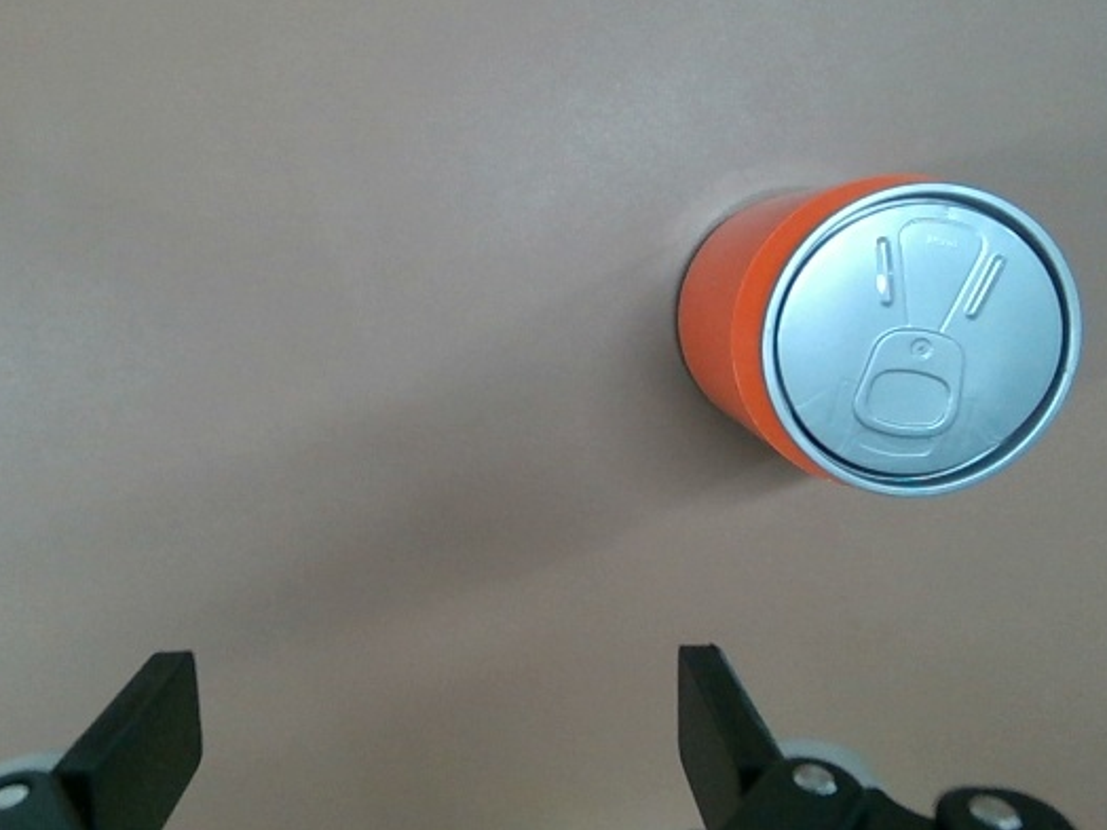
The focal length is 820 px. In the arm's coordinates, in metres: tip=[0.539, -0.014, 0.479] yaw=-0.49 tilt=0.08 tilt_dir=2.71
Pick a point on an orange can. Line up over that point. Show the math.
Orange can: at (742, 328)
Going straight down, the gripper lands at: (521, 364)
Offset right in the picture ≈ 0.130 m
Offset up in the picture ≈ 0.041 m
Picture right, in the arm's axes = (cos(yaw), sin(yaw)) = (cos(-0.49), sin(-0.49)) = (0.882, -0.471)
Picture up, in the arm's axes = (-sin(yaw), cos(yaw)) = (0.471, 0.882)
Move = offset right × picture right + offset up × picture up = 0.130 × (0.882, -0.471) + 0.041 × (0.471, 0.882) = (0.134, -0.025) m
New position = tip + move = (0.539, -0.014) + (0.134, -0.025) = (0.673, -0.039) m
Length of the move = √(0.134² + (-0.025)²) = 0.136 m
Already lined up (within 0.02 m)? 0.136 ≥ 0.02, so no
